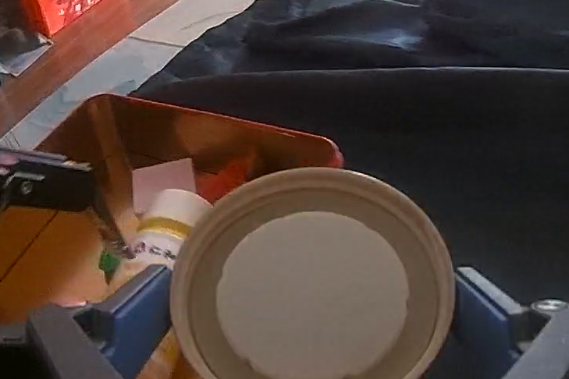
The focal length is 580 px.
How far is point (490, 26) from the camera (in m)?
0.474
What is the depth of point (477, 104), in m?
0.389
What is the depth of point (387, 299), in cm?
13.6
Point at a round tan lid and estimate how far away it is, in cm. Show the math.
Location: (311, 293)
Endpoints: (171, 295), (453, 295)
Span in the image = 453 - 171 = 282 px
Real span: about 6.6 cm
Depth = focal length * real span / span in the image = 580 * 6.6 / 282 = 13.6 cm
